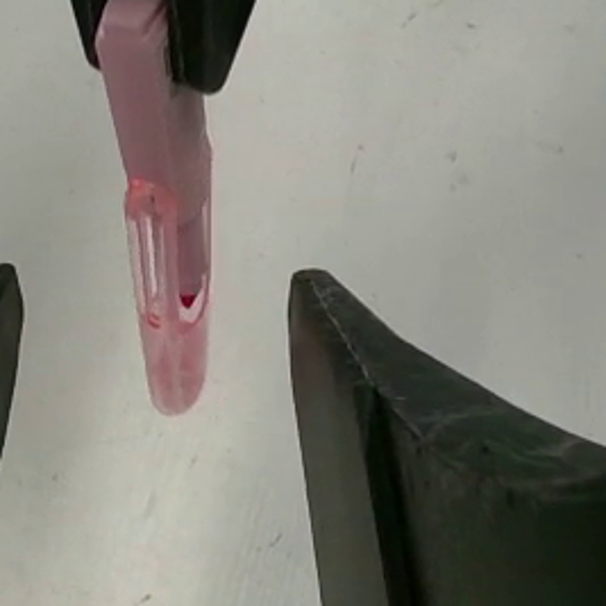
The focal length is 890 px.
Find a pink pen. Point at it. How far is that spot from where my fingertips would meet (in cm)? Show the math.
Where the fingertips would meet: pixel (150, 288), depth ≈ 14.9 cm
Pink pen: pixel (157, 112), depth ≈ 16.6 cm
Forward = object depth − fingertip depth = 16.6 − 14.9 = 1.7 cm
Right of the fingertips ≈ 0.1 cm
Down from the fingertips ≈ -3.1 cm
Distance = √(forward² + right² + down²) = √(1.7² + 0.1² + (-3.1)²) = 3.5 cm
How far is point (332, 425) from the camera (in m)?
0.10
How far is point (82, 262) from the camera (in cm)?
44.8
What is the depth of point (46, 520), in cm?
37.4
